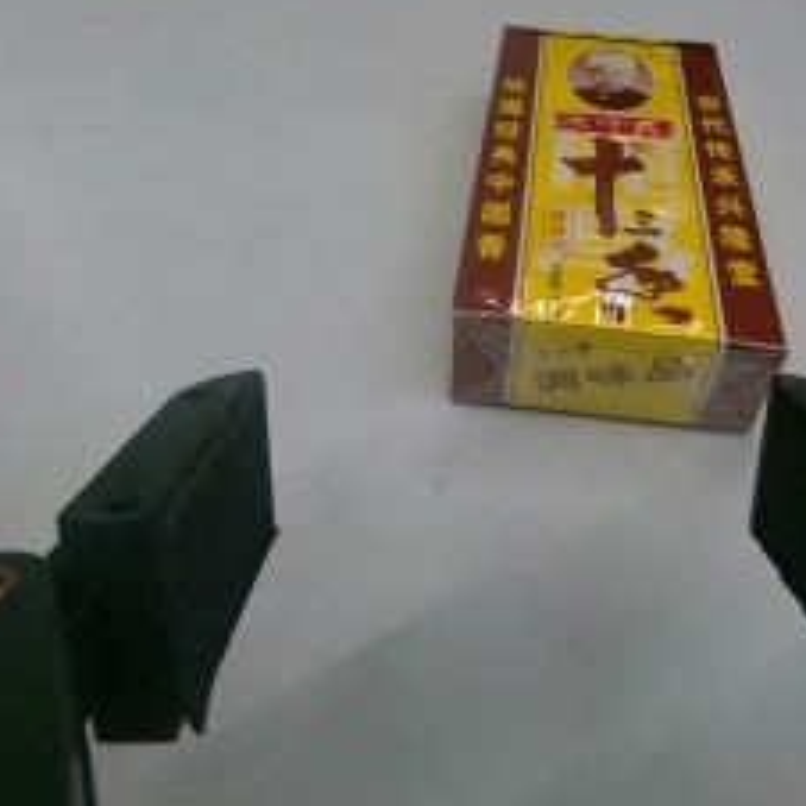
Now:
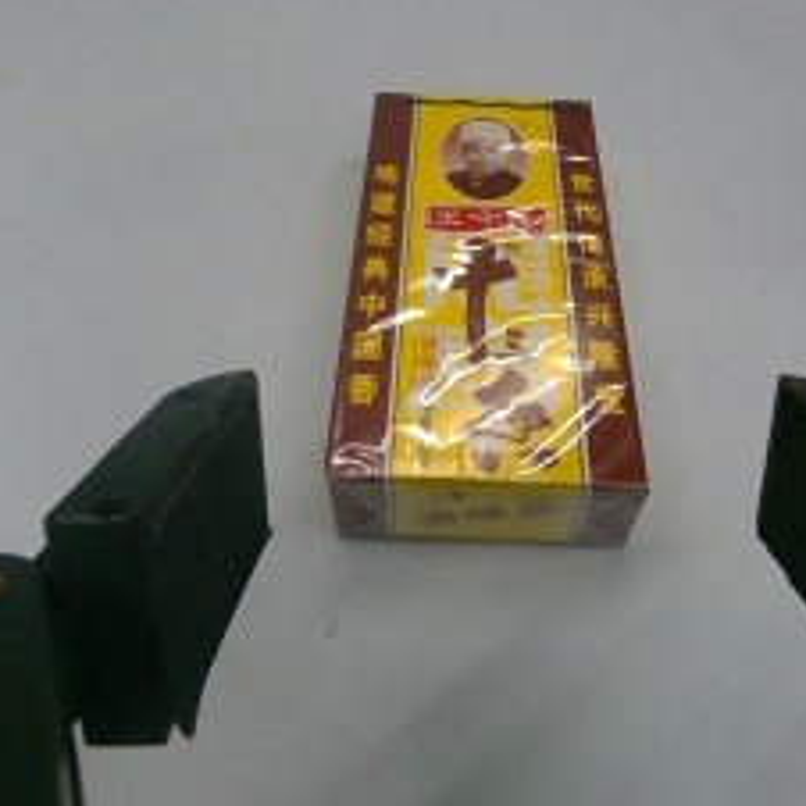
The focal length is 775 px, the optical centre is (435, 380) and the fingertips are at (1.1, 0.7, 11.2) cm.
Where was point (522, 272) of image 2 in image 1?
[650, 167]
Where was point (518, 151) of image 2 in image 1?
[644, 75]
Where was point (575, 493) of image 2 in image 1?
[709, 351]
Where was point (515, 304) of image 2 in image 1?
[644, 191]
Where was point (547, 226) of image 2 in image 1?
[675, 134]
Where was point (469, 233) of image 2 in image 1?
[597, 134]
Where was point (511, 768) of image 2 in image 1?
[613, 656]
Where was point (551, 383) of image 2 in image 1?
[682, 256]
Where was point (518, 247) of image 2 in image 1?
[646, 148]
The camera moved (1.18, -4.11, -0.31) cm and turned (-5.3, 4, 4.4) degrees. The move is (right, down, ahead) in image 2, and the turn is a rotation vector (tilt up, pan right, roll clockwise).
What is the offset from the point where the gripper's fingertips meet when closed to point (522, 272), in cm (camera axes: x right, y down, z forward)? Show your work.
Match in image 1: (650, 167)
Lens distortion: small
With the camera's turn undone = (650, 167) rotated by (5.3, -4, -4.4) degrees = (579, 78)
Disparity in y = 78 - 272 = -194 px
Pixels from centre = 78 - 380 = -302 px
Depth = (focal length × move down - pixels from centre × move ahead) / disparity = (775 × (-4.11) - (-302) × (-0.31)) / (-194) = (-3185.25 - 93.62) / (-194) = -3278.87 / (-194) = 16.9 cm
Right of the camera = (x - centre x) × depth / focal length = (522 - 435) × 16.9 / 775 = 1.9 cm
Down from the camera = (y - centre y) × depth / focal length = (272 - 380) × 16.9 / 775 = -2.4 cm
From the fingertips = (right, down, depth) - fingertips = (1.9, -2.4, 16.9) - (1.1, 0.7, 11.2) = (0.8, -3.1, 5.7) cm
Between the fingers? no
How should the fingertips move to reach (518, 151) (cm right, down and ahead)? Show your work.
Match in image 1: (644, 75)
Lens distortion: small
With the camera's turn undone = (644, 75) rotated by (5.3, -4, -4.4) degrees = (567, -19)
Disparity in y = -19 - 151 = -170 px
Pixels from centre = -19 - 380 = -399 px
Depth = (focal length × move down - pixels from centre × move ahead) / disparity = (775 × (-4.11) - (-399) × (-0.31)) / (-170) = (-3185.25 - 123.69) / (-170) = -3308.94 / (-170) = 19.5 cm
Right of the camera = (x - centre x) × depth / focal length = (518 - 435) × 19.5 / 775 = 2.1 cm
Down from the camera = (y - centre y) × depth / focal length = (151 - 380) × 19.5 / 775 = -5.8 cm
From the fingertips = (right, down, depth) - fingertips = (2.1, -5.8, 19.5) - (1.1, 0.7, 11.2) = (1.0, -6.5, 8.3) cm
Between the fingers? no
